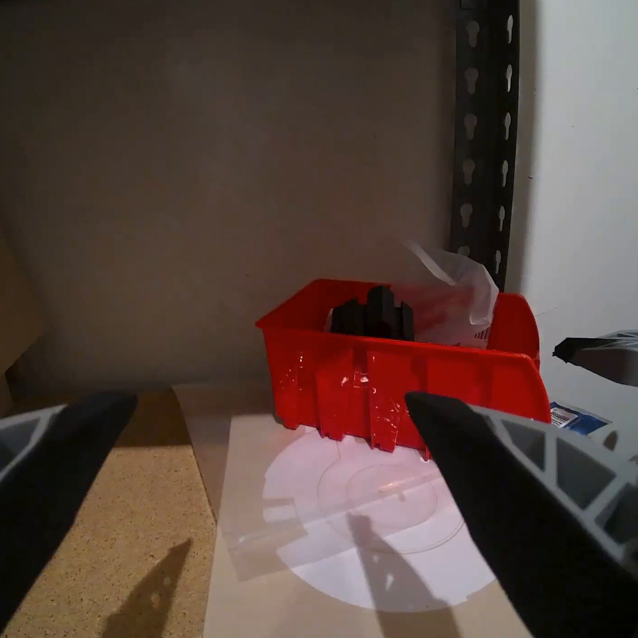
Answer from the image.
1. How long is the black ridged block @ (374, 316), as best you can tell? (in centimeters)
4.7 centimeters
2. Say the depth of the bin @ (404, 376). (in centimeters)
23.0 centimeters
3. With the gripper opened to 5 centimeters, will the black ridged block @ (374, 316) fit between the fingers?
yes
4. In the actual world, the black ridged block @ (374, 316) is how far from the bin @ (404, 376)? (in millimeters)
35 millimeters
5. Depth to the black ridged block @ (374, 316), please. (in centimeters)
23.9 centimeters
